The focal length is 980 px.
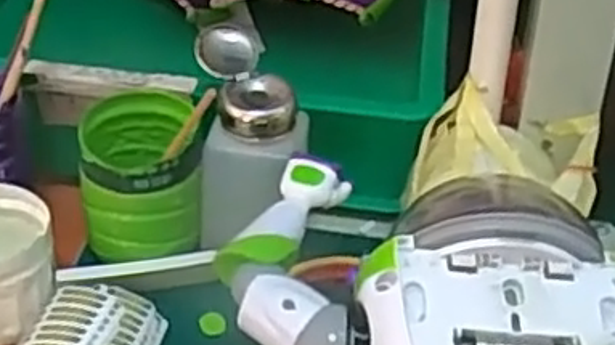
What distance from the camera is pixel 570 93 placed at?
1.682ft

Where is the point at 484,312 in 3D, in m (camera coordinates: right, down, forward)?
(0.072, 0.057, 0.402)

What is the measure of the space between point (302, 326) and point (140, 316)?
116 millimetres

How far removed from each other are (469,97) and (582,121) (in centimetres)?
6.2

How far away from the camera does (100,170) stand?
501 mm

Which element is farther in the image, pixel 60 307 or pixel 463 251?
pixel 60 307

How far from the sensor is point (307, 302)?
42.0 cm

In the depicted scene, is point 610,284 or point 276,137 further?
point 276,137

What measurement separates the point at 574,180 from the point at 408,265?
0.116m

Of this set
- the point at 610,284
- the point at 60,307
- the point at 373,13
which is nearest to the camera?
the point at 610,284

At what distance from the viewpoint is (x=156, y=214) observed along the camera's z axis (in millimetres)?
519

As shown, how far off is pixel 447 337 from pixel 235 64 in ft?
0.657

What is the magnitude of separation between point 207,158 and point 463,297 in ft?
0.549

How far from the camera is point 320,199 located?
46.6 cm

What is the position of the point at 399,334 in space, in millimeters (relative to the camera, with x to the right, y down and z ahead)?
(36, 64, 393)

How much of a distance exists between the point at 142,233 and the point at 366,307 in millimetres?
166

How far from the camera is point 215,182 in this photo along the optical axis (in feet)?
1.705

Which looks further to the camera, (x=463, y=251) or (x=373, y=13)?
(x=373, y=13)

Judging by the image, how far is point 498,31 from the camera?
50.0 cm

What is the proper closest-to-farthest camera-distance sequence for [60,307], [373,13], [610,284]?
[610,284] → [60,307] → [373,13]

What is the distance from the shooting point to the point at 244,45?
0.518m

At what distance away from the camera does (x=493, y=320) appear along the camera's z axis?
1.313 ft

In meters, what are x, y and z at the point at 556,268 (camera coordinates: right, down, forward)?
(0.105, 0.040, 0.416)
